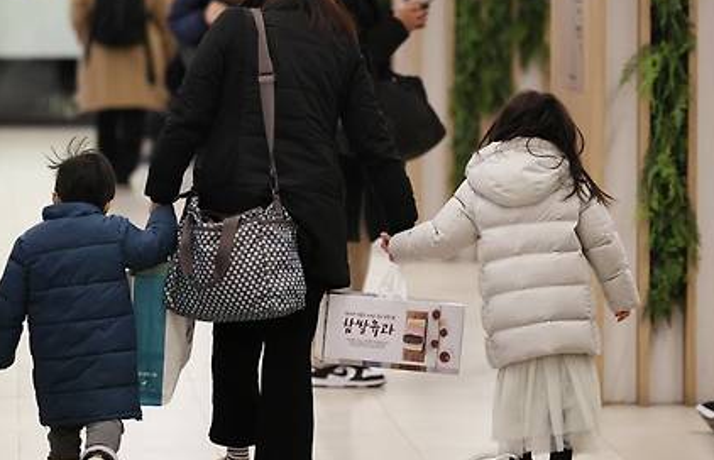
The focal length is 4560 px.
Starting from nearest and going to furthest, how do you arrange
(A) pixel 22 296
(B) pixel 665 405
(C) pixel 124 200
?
1. (A) pixel 22 296
2. (B) pixel 665 405
3. (C) pixel 124 200

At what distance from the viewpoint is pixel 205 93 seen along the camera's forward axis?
1202 centimetres

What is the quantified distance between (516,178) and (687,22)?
10.8 feet

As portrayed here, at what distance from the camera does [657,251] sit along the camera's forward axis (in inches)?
602

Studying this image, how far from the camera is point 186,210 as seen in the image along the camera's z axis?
12206 mm

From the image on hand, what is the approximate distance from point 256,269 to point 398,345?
0.50 metres

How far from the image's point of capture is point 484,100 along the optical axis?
22433 mm

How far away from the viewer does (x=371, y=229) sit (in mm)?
15525

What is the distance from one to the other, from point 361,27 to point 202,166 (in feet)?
10.8

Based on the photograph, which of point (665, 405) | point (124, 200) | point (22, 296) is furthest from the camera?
point (124, 200)

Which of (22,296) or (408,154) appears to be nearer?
(22,296)

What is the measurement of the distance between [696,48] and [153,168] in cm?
326

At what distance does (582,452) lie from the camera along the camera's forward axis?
12533 millimetres

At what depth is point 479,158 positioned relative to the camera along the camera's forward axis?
476 inches

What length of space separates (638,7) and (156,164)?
3.34 meters

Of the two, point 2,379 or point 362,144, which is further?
point 2,379

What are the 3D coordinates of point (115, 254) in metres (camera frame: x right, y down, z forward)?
(-0.64, 0.06, 12.02)

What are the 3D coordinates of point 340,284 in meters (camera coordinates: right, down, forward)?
(-0.04, 0.15, 12.27)

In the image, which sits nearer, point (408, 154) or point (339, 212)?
point (339, 212)

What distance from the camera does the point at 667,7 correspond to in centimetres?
1499

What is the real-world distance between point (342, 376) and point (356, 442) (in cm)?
197

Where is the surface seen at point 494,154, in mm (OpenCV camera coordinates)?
(363, -198, 12003)

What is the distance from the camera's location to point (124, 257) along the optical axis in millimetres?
12026
